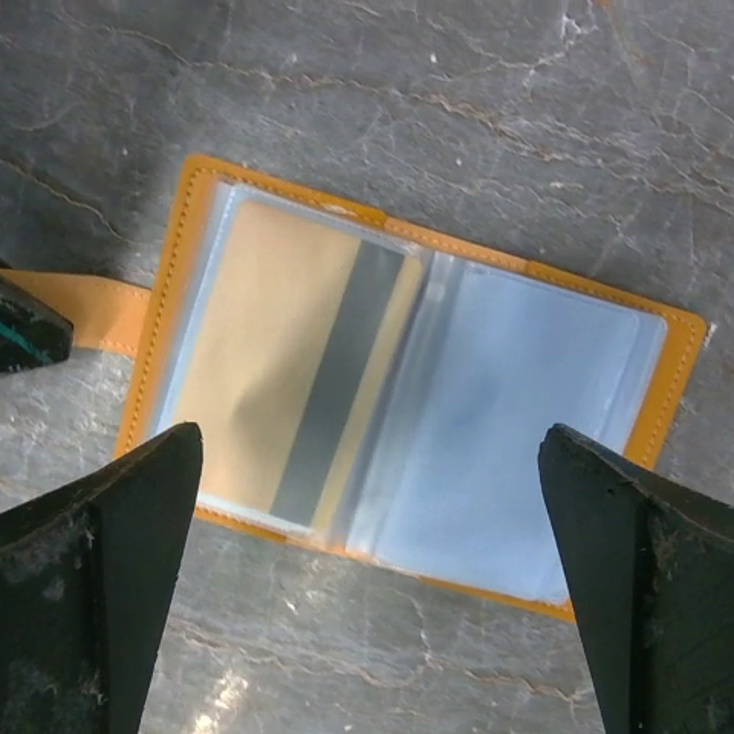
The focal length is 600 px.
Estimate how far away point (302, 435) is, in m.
0.177
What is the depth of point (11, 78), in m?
0.169
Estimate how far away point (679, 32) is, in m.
0.168
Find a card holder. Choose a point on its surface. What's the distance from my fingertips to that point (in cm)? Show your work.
Where the fingertips would meet: at (368, 440), depth ≈ 14.9 cm
Card holder: at (373, 367), depth ≈ 17.4 cm
Forward = object depth − fingertip depth = 17.4 − 14.9 = 2.5 cm
Right of the fingertips ≈ 0.1 cm
Down from the fingertips ≈ -1.8 cm
Total distance = √(forward² + right² + down²) = √(2.5² + 0.1² + (-1.8)²) = 3.1 cm
